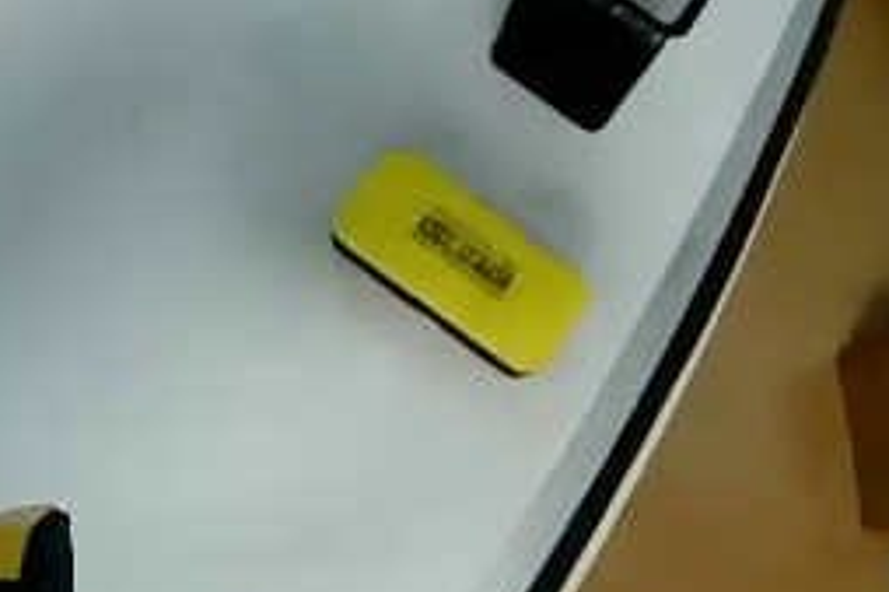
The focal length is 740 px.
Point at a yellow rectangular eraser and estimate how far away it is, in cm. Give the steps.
Position in the image: (435, 243)
Endpoints: (357, 184), (564, 340)
Span in the image = sqrt((564 - 357)^2 + (340 - 184)^2) = 259 px
Physical span ≈ 11.1 cm
Distance = focal length * physical span / span in the image = 740 * 11.1 / 259 = 31.7 cm
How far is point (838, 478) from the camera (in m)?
1.169
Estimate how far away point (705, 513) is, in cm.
110.4
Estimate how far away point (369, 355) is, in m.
0.314
